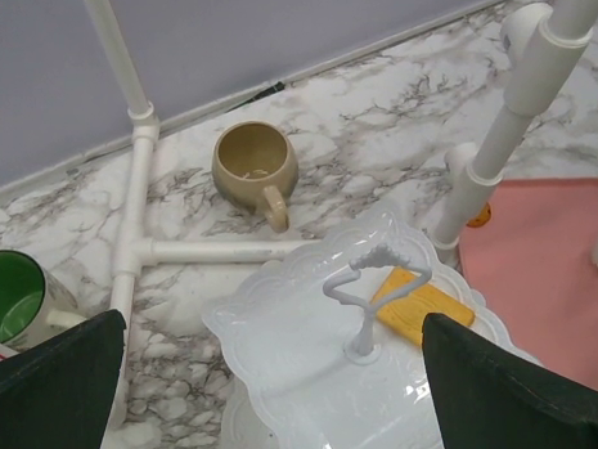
Need depth of the surface at (585, 164) from the camera.
674 millimeters

i need the depth for the surface at (73, 104)
626 millimeters

Compute the depth of the surface at (566, 331) in camera coordinates.
559 millimeters

Need depth of the surface at (355, 66) from the camera.
764 millimeters

How far does the surface at (569, 192) sit from the surface at (566, 331)?
190 millimeters

In this image, is the surface at (569, 192) over 960 millimeters away from the camera? (Y/N)
N

The surface at (355, 66) and the surface at (152, 327): distance?
474 millimeters

Length of the straight line joining the surface at (585, 164) and the surface at (565, 146)?
36 millimeters

